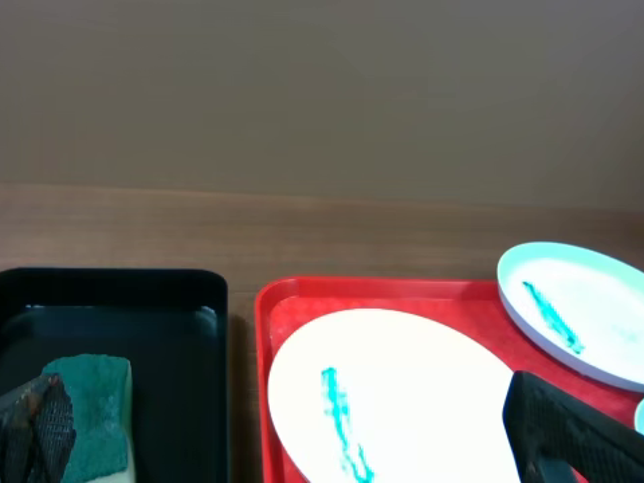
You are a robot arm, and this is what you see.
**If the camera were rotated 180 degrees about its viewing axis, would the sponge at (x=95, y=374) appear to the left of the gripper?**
no

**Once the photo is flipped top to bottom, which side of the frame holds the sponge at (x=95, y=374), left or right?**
left

